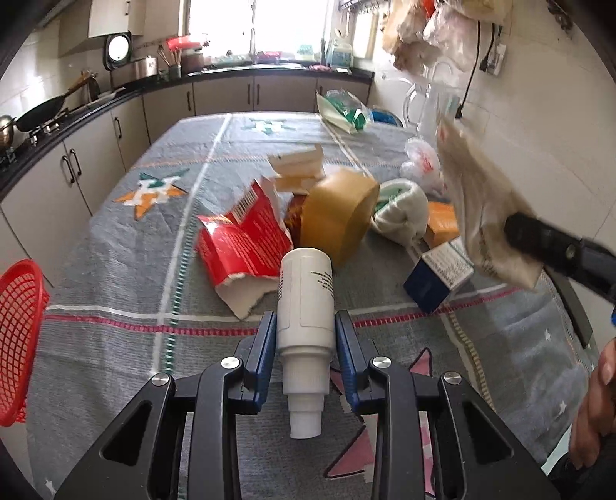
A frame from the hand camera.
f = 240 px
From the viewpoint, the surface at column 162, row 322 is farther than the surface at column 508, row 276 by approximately 45 millimeters.
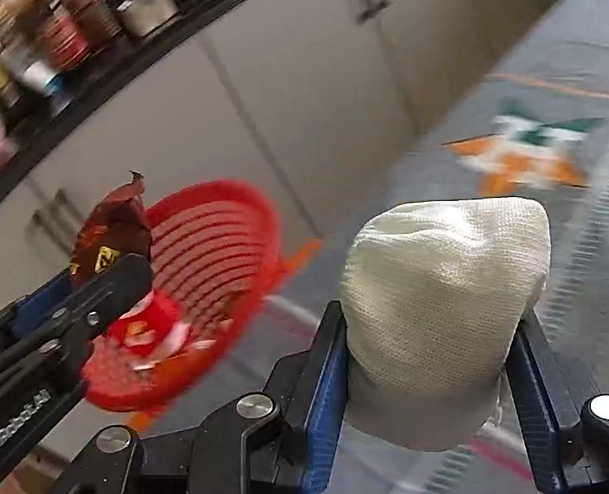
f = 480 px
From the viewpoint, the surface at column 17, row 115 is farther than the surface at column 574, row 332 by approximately 640 millimeters.
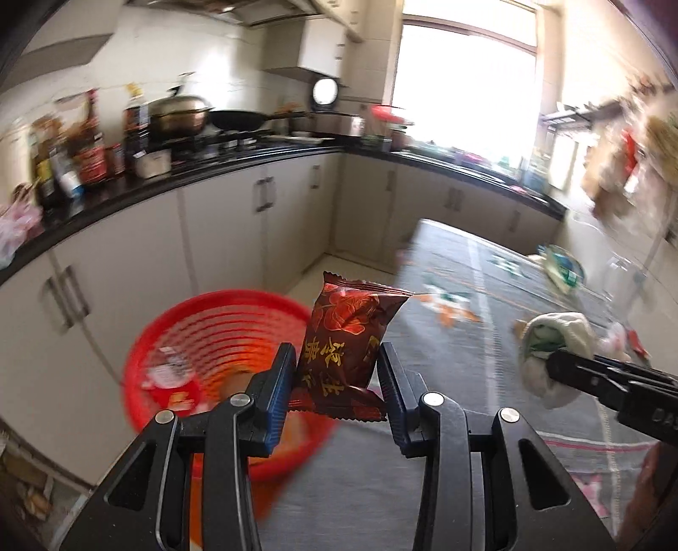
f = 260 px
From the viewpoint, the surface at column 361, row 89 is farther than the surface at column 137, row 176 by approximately 1123 millimeters.
